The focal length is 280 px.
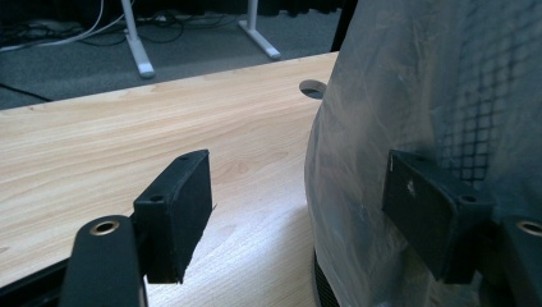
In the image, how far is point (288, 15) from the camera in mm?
2170

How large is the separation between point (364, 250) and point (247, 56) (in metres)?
1.68

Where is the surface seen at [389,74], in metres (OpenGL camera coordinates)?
(0.041, 0.027, -0.095)

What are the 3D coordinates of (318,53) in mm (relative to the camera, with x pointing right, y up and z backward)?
(327, 669, -1846)

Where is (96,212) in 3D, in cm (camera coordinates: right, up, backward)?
(-15.1, -5.2, -24.0)

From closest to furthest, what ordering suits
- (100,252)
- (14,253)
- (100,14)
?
1. (100,252)
2. (14,253)
3. (100,14)

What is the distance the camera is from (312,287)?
0.23 m

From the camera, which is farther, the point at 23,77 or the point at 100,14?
the point at 100,14

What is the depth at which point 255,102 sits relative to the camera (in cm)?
37.3

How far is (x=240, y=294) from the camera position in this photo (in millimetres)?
215

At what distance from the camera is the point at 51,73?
1.32 m

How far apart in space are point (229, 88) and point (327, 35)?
1917mm

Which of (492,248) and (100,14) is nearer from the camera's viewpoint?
(492,248)

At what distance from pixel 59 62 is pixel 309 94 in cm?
154.0

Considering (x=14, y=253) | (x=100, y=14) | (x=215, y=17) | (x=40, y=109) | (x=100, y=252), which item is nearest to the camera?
(x=100, y=252)

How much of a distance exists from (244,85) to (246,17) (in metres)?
1.86

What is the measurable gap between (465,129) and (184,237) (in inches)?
3.40

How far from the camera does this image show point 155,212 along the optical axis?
71mm

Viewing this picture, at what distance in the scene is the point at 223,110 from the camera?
35.4 centimetres

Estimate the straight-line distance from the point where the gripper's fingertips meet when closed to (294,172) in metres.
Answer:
0.19

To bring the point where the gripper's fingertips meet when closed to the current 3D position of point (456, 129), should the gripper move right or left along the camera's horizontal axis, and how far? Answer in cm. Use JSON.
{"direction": "right", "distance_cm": 4.3}

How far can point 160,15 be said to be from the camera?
71.78 inches

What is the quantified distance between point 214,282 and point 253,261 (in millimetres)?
36

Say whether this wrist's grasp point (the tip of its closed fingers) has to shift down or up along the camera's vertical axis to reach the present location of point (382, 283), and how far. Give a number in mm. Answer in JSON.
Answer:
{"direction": "down", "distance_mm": 44}

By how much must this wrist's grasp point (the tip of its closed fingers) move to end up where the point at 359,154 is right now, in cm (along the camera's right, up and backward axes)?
(2.7, 0.6, -0.5)

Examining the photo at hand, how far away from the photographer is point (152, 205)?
0.232 ft

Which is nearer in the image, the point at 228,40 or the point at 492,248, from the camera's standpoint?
the point at 492,248
